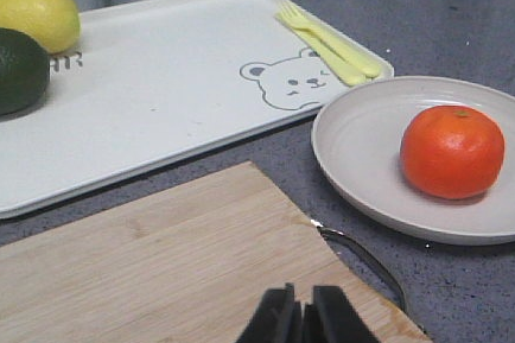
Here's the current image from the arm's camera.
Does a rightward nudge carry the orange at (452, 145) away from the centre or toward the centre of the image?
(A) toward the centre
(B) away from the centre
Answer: B
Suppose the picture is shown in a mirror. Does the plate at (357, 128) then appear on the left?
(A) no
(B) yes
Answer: B
